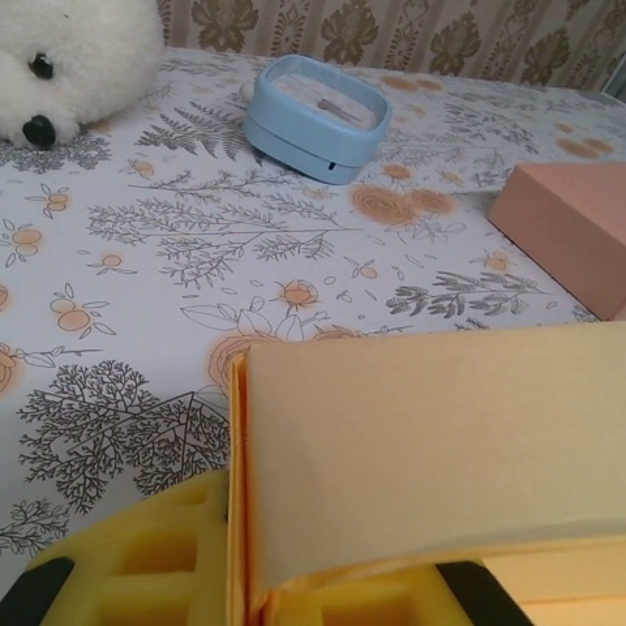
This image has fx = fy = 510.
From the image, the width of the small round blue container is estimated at eighty-six millimetres.
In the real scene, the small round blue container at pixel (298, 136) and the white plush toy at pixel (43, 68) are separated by one hundred fifty millimetres, point to point.
